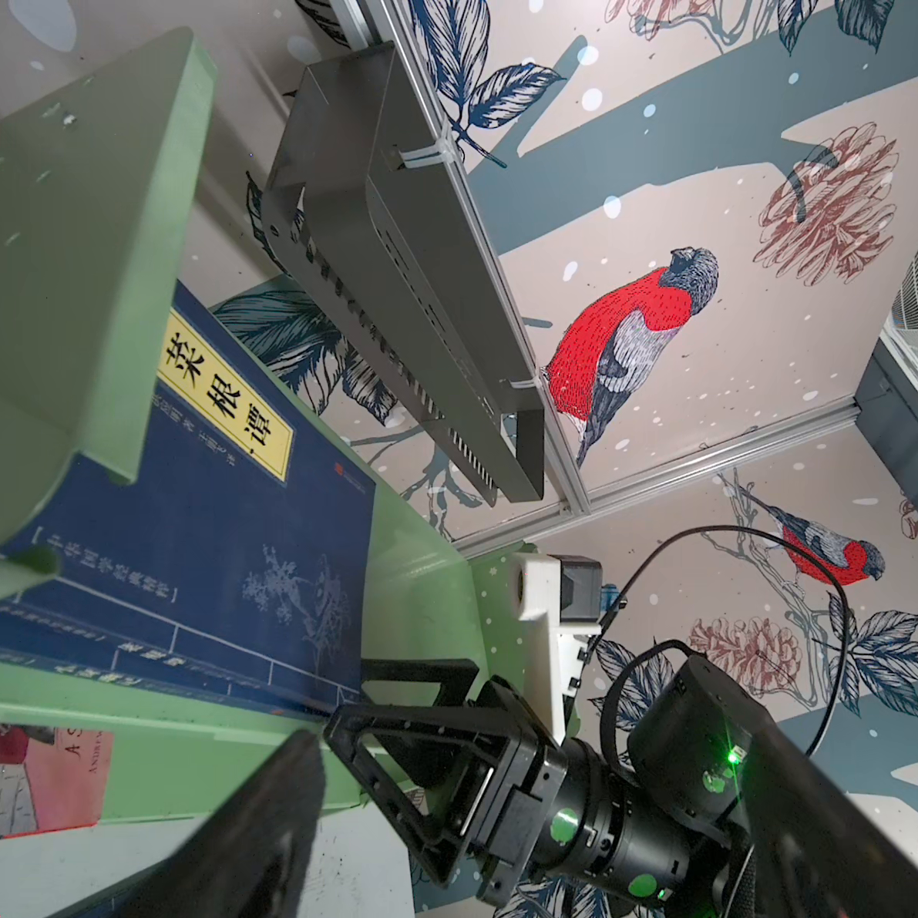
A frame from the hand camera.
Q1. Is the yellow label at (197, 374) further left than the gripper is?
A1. yes

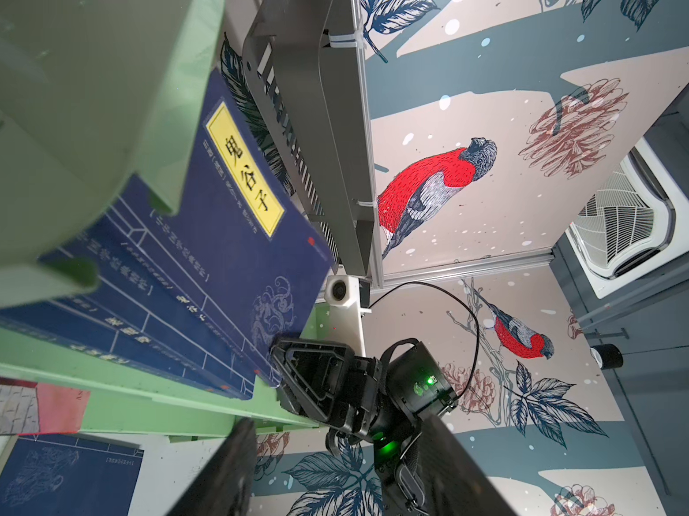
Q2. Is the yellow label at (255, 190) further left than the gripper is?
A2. yes

